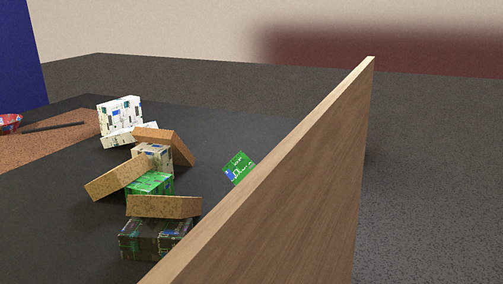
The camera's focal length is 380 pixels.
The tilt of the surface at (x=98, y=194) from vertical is 0°.
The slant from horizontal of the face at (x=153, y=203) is 60°.
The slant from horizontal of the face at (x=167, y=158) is 90°.
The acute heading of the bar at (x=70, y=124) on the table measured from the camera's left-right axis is 30°.
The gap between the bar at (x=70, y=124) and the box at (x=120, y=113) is 13.3 centimeters.
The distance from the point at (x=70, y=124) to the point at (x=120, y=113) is 20.4 centimeters.
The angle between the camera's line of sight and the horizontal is 22°.
